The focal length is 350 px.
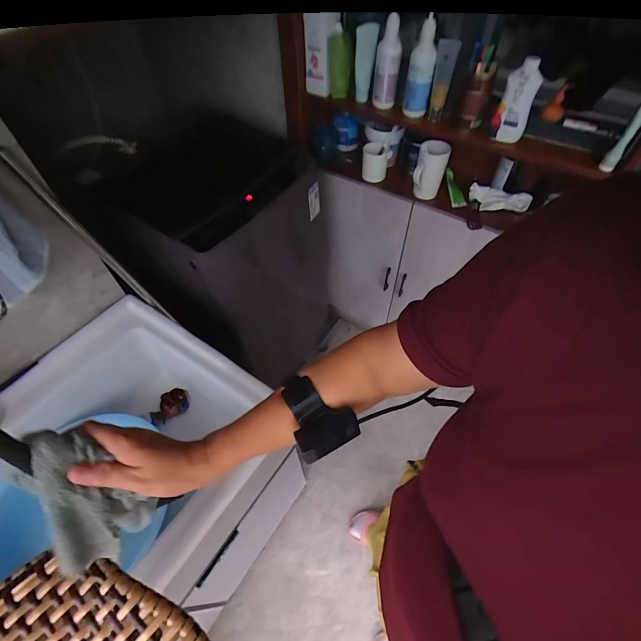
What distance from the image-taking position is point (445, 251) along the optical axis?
128.6 centimetres

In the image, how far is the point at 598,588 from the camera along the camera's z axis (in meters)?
0.19

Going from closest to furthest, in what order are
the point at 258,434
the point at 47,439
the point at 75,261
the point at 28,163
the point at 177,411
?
the point at 47,439 → the point at 258,434 → the point at 28,163 → the point at 75,261 → the point at 177,411

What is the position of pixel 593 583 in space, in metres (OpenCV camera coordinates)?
(0.150, 0.145, 0.194)

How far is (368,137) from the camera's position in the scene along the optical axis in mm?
1215

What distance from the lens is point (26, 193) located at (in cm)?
59.2

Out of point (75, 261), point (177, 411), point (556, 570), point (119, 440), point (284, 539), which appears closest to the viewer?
point (556, 570)

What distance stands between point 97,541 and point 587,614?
1.282 feet

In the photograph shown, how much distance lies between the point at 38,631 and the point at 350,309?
4.543ft

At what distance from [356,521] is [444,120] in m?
1.28

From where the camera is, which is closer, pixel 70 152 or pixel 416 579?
pixel 416 579

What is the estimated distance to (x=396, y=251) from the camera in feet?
4.20

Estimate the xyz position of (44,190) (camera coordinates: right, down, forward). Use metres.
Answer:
(-0.466, -0.220, 0.598)

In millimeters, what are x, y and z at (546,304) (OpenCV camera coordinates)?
(142, -10, 222)

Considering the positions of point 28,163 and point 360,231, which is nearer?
point 28,163

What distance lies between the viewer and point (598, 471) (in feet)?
0.66

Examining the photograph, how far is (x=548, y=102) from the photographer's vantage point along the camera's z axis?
2.803 ft

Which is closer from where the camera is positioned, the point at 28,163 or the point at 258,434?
the point at 258,434

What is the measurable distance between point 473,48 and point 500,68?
85 mm

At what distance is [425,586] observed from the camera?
1.066 feet

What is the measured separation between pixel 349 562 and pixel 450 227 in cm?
119.3

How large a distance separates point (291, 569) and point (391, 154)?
4.660ft

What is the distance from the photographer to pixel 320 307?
5.396 feet
